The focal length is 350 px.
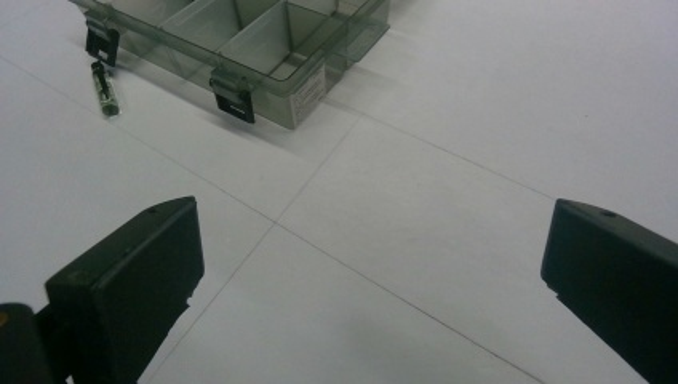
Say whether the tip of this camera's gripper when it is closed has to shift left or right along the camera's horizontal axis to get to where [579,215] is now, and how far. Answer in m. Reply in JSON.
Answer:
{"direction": "right", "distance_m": 0.046}

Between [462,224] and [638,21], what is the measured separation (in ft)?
0.781

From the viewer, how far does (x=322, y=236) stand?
0.601 ft

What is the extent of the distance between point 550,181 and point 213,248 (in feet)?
0.625

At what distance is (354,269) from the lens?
0.569 ft

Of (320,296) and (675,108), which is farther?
(675,108)

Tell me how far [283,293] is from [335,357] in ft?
0.124

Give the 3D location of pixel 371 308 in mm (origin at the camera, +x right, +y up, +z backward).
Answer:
(16, -55, -164)

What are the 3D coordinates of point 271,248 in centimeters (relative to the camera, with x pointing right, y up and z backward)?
(-3.5, -3.0, -18.0)

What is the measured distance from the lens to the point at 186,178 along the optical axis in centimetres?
20.3

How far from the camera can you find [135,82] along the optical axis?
247 millimetres

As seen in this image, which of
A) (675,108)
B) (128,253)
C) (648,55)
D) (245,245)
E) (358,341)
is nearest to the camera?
(128,253)

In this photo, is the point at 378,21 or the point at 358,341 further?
the point at 378,21

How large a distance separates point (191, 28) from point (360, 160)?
5.67 inches

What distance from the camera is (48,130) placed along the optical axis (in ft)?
0.739

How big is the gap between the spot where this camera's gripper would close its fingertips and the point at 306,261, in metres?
0.074

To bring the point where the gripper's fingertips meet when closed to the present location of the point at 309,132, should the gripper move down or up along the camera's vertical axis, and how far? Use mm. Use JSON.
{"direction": "up", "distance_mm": 44}

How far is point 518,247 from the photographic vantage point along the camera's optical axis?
178mm

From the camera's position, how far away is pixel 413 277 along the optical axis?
171 mm

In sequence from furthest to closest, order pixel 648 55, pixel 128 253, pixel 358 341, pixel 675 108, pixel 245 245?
pixel 648 55, pixel 675 108, pixel 245 245, pixel 358 341, pixel 128 253

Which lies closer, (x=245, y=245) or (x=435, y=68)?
(x=245, y=245)

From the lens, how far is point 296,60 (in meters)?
0.251

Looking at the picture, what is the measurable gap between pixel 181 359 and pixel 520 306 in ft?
0.517

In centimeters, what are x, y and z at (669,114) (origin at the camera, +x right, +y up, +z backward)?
(21.1, 4.9, -22.0)

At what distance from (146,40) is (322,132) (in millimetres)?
132

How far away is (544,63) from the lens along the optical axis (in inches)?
9.76

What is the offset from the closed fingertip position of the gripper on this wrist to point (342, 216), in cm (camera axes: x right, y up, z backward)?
(-0.6, -0.7, -7.6)
